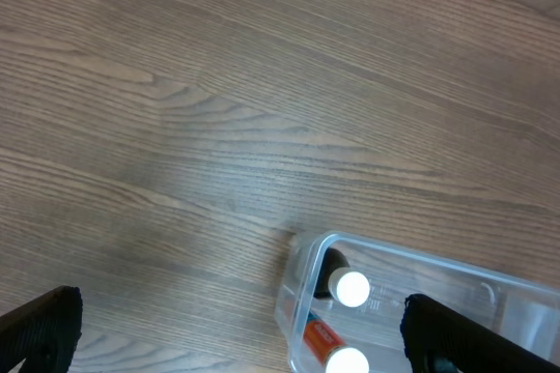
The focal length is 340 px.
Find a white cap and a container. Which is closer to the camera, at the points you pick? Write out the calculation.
White cap: pixel (348, 285), depth ≈ 28.0 cm
Container: pixel (522, 309), depth ≈ 40.8 cm
Comparison: 28.0 < 40.8
Answer: white cap
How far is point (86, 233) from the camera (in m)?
0.353
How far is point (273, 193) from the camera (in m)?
0.389
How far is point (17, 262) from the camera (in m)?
0.341
